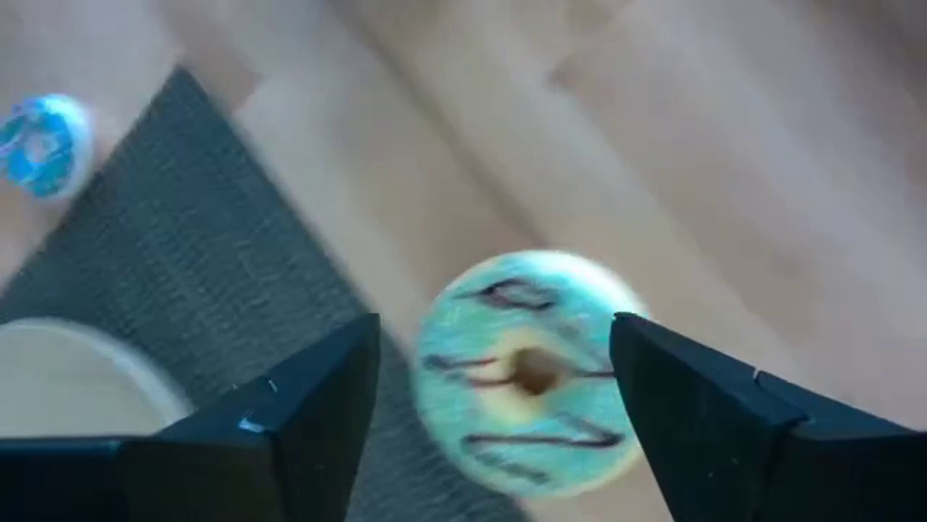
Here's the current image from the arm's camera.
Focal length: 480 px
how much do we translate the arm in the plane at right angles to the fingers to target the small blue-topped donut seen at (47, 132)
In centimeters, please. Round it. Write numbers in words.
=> Twenty-one centimetres left, three centimetres up.
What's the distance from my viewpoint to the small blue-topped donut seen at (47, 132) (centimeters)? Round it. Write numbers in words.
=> Twenty-three centimetres.
